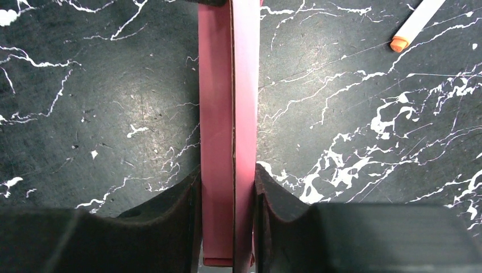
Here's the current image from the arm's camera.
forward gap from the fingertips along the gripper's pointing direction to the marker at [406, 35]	9.3 centimeters
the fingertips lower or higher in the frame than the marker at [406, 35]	lower
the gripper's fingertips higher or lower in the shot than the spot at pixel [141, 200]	higher
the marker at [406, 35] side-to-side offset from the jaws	right 13.2 centimeters
